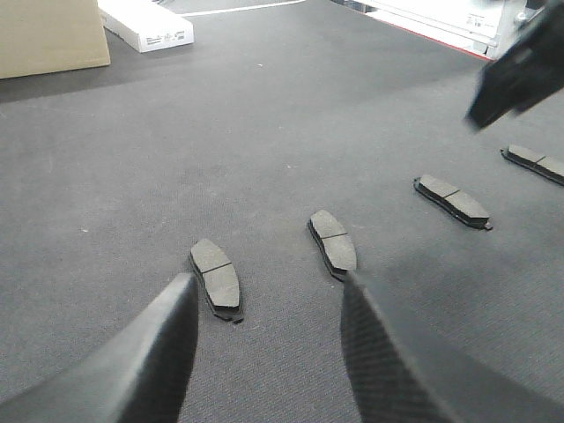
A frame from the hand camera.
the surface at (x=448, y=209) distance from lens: 53.9 cm
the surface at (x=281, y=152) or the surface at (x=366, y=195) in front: The surface at (x=366, y=195)
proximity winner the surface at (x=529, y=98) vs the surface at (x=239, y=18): The surface at (x=529, y=98)
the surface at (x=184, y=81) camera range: 88.7 cm
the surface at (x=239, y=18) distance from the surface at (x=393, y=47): 47.0 cm
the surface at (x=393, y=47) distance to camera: 106.8 cm
